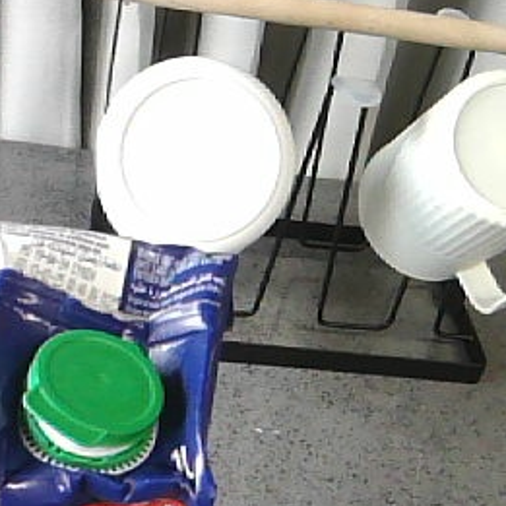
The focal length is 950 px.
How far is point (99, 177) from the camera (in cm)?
40.9
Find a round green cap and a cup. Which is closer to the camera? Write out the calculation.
Round green cap: pixel (94, 400), depth ~ 20.5 cm
Cup: pixel (475, 179), depth ~ 42.4 cm
Comparison: 20.5 < 42.4
Closer: round green cap
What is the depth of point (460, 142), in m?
0.424
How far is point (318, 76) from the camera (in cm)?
61.9
